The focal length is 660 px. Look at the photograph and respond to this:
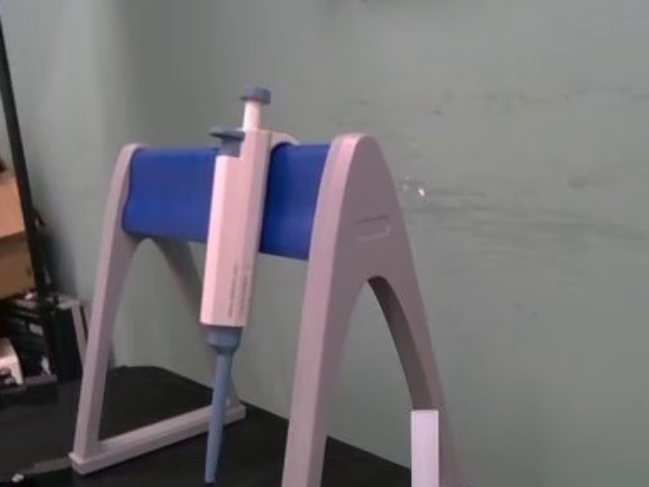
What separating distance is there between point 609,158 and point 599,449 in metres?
0.32

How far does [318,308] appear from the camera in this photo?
362 mm

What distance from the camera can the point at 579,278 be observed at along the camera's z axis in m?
0.67

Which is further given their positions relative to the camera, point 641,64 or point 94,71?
point 94,71

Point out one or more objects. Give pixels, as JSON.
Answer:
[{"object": "rod", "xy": [424, 479]}]

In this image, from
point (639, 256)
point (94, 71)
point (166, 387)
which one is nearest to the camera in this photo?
point (639, 256)

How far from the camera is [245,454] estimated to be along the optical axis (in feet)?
1.91

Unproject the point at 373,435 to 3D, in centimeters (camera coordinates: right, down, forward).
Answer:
(7.3, 28.3, 95.1)

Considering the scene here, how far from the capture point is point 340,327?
14.37 inches

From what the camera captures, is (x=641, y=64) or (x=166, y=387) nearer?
(x=641, y=64)

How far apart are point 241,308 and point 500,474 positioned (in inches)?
21.19

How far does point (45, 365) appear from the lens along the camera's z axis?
1.63 m

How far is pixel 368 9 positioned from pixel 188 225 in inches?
18.24

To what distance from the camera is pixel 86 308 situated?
1.71m

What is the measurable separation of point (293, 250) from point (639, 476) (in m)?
0.50

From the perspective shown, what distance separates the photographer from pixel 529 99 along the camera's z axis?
0.68m

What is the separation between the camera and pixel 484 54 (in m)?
0.72

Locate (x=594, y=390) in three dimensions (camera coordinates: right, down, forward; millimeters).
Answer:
(291, 158, 678)
